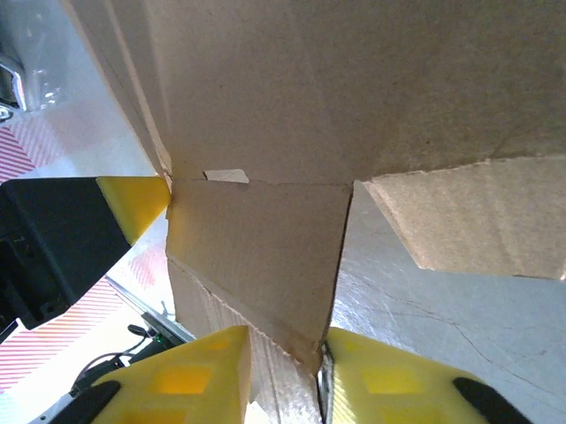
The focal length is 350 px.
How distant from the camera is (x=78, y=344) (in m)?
0.74

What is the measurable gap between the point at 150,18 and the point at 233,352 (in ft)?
0.43

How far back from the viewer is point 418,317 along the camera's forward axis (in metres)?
0.12

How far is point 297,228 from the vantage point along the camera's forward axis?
0.363 feet

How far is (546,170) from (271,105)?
76 mm

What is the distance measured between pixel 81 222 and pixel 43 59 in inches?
7.43

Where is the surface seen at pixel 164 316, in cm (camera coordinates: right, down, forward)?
(-16.2, 14.6, 48.8)

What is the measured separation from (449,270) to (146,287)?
17.06 inches

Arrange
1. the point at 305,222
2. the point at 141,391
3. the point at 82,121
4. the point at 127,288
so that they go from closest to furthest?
the point at 141,391 < the point at 305,222 < the point at 82,121 < the point at 127,288

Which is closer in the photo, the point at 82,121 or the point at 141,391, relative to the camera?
the point at 141,391

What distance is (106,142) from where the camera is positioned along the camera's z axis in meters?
0.26

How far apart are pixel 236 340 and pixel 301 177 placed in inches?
2.41

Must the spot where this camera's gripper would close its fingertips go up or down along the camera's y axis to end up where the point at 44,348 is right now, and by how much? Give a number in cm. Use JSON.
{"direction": "down", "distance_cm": 23.9}

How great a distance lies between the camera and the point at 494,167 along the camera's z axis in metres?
0.08

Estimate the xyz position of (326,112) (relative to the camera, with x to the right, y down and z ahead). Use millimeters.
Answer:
(14, -29, 100)

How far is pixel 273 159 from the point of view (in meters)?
0.13

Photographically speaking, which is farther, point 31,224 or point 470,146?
point 31,224

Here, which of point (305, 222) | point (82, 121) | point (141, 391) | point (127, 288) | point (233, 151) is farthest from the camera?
point (127, 288)

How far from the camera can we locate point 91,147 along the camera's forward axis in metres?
0.30

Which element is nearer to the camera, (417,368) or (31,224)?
(417,368)

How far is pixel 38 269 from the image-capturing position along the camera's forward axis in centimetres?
14.8

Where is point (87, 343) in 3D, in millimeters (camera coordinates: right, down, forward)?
(-417, 284, 752)

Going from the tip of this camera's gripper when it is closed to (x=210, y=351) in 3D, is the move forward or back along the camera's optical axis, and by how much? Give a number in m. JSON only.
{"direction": "back", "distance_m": 0.017}

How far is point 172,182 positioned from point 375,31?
0.477 feet

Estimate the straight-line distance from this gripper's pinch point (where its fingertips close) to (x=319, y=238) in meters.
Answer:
0.03

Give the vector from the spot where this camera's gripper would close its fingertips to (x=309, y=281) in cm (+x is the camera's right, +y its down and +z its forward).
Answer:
(0.8, -1.5, 0.9)

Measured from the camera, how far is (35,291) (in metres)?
0.15
